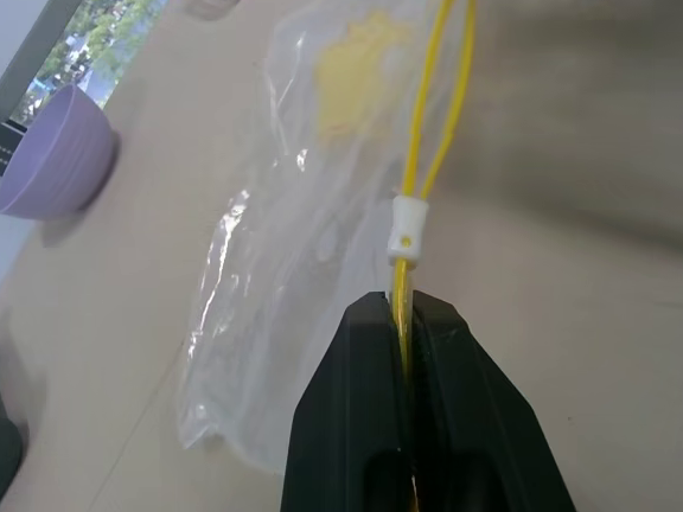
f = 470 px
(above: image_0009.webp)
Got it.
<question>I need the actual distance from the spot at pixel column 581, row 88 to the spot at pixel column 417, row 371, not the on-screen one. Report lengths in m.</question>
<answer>0.107 m</answer>
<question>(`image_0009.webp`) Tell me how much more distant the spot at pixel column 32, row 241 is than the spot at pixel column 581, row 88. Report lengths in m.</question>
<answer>0.352 m</answer>
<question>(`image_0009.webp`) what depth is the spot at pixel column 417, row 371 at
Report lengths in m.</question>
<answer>0.071 m</answer>
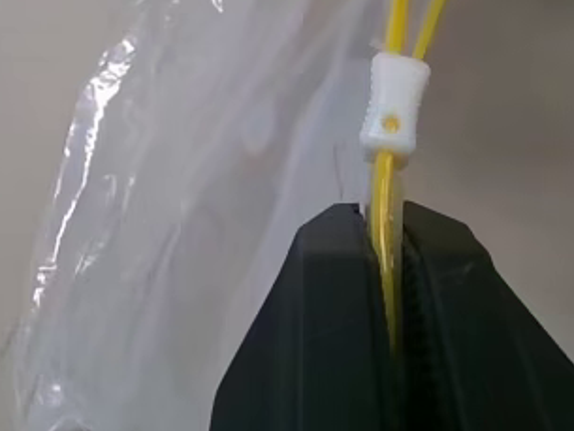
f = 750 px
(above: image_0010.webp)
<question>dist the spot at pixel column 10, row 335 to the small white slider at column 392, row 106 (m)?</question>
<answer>0.162 m</answer>
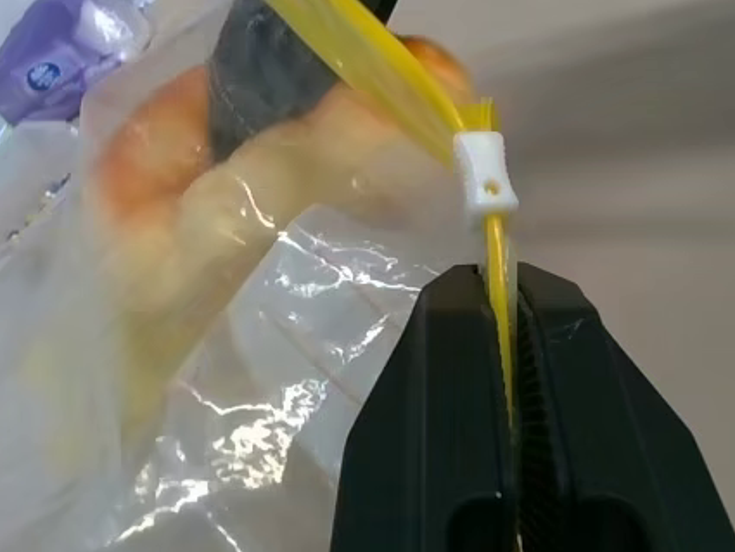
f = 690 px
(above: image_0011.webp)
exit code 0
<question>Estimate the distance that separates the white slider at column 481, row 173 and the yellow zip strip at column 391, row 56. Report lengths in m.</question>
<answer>0.026 m</answer>
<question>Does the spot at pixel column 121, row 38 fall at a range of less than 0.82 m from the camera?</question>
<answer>yes</answer>
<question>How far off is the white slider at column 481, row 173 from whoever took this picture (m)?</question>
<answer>0.090 m</answer>
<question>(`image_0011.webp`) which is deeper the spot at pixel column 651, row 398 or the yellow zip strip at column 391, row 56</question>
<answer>the yellow zip strip at column 391, row 56</answer>
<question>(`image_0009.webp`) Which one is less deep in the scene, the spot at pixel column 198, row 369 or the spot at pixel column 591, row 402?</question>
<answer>the spot at pixel column 591, row 402</answer>
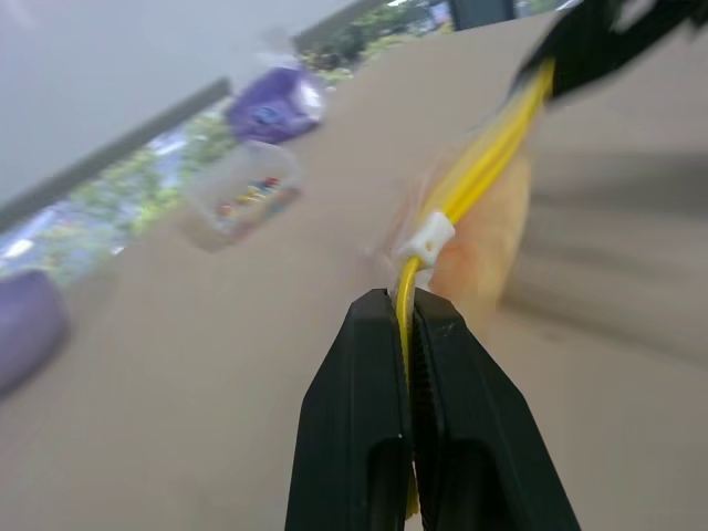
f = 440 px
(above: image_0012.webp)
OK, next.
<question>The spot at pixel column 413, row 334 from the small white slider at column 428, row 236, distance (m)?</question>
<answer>0.024 m</answer>
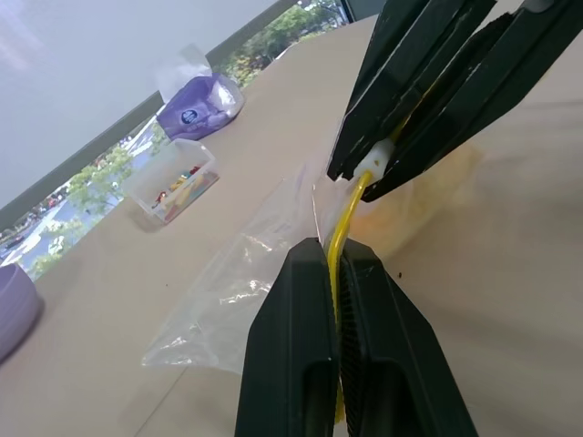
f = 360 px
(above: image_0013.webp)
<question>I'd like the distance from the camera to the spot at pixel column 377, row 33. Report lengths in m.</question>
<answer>0.081 m</answer>
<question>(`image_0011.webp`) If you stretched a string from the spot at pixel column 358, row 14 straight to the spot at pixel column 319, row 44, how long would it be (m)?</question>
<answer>0.012 m</answer>
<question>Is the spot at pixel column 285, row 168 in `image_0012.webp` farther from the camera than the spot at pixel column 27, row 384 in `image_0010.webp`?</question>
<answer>yes</answer>
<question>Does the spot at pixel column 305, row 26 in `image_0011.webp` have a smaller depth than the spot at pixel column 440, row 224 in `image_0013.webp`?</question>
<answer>yes</answer>
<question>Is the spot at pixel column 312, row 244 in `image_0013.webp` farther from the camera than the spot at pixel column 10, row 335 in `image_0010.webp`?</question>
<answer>no</answer>
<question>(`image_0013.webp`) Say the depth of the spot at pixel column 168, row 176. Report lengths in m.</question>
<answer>0.470 m</answer>
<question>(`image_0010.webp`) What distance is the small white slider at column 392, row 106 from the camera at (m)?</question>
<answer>0.094 m</answer>
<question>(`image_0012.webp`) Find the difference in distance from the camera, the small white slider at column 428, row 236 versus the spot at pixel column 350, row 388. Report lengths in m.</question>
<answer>0.028 m</answer>
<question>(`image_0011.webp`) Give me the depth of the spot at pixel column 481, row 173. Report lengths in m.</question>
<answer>0.090 m</answer>
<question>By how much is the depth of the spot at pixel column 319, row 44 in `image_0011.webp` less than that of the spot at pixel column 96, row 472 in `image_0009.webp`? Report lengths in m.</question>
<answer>0.121 m</answer>
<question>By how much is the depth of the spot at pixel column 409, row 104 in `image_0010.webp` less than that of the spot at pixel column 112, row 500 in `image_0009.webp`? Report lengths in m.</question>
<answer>0.124 m</answer>
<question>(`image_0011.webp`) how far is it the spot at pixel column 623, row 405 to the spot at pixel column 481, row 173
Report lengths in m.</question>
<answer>0.037 m</answer>
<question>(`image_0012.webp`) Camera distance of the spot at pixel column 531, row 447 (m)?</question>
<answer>0.059 m</answer>
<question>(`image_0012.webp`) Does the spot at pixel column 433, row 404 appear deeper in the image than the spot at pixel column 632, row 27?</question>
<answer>no</answer>
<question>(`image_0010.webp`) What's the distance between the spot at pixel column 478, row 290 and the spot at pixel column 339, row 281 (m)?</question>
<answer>0.013 m</answer>
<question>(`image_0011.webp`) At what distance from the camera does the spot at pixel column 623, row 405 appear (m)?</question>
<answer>0.066 m</answer>
